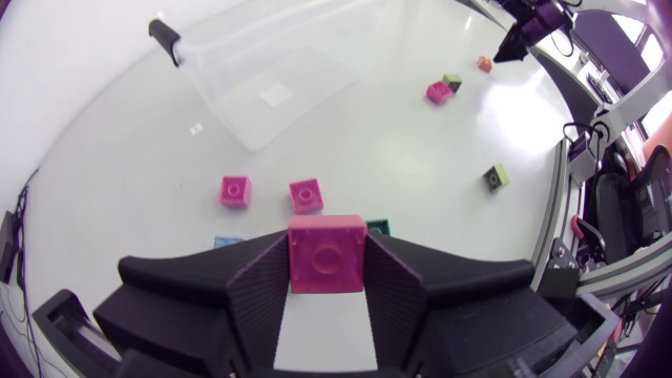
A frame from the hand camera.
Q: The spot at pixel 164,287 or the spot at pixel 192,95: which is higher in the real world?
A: The spot at pixel 164,287.
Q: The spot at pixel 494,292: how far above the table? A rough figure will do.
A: 0.21 meters.
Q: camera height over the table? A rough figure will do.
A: 0.26 meters.
